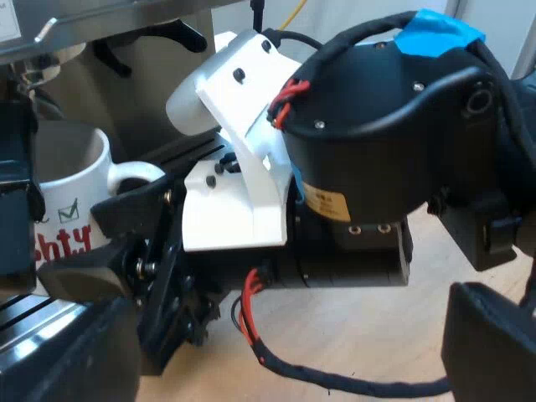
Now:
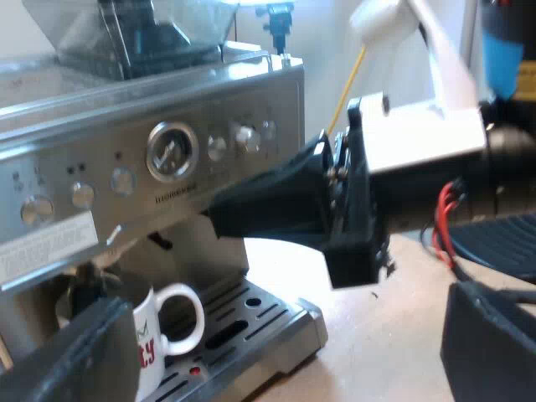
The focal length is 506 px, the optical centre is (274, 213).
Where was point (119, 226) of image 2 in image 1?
[53, 18]
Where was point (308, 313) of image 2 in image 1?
hidden
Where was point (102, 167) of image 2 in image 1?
out of view
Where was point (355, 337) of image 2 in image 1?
hidden
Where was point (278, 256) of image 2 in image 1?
hidden
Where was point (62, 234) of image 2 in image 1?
out of view
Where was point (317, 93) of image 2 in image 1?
out of view
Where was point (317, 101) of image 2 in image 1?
out of view
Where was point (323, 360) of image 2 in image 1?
hidden
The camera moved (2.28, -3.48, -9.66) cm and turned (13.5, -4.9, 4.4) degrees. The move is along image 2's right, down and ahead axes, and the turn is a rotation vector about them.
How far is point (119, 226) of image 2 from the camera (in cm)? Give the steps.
Match in image 1: (53, 18)
Lens distortion: small
With the camera's turn undone = (53, 18) rotated by (-13.5, 4.9, -4.4) degrees = (105, 164)
Disparity in y = 164 - 226 = -62 px
Pixels from centre = 164 - 213 = -49 px
Depth = (focal length * move down - pixels from centre * move ahead) / disparity = (506 * (-3.48) - (-49) * (-9.66)) / (-62) = (-1760.88 - 473.34) / (-62) = -2234.22 / (-62) = 36.0 cm
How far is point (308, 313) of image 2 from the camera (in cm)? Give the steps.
Match in image 1: hidden, so can't triangulate
Depth: about 56.1 cm
